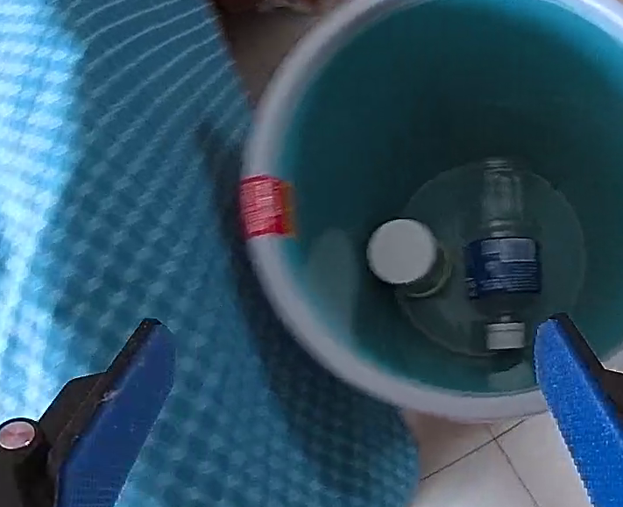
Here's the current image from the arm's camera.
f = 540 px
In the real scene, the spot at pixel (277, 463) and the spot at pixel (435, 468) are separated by 450 mm, point to point.
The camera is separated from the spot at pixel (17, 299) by 214 mm.
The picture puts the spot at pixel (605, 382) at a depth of 83 mm.
